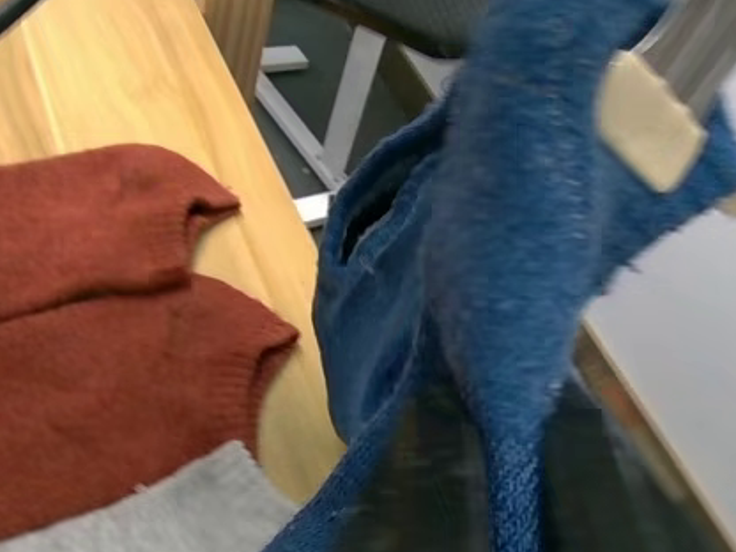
- Could you figure out which of the surface at [239, 368] and the blue sock located at [521, 237] is farther away?
= surface at [239, 368]
- Depth to the surface at [724, 0], please. (Unit: inches) Just the number.
= 3
- Camera-to-surface at [637, 114] range, in inches? Just the number.
= 3
- Estimate the camera's range to the surface at [498, 459]. (Unit: inches) Just the number.
= 3
- Checking: how far is the surface at [2, 99] from my camera right now, in inches? Just the number.
= 14
- Which object, the surface at [48, 285] or the surface at [172, 473], has more distance to the camera?
= surface at [48, 285]
- What is the distance between the surface at [48, 285] and the blue sock located at [521, 237], measured point to point, in inches? Just the number.
= 10
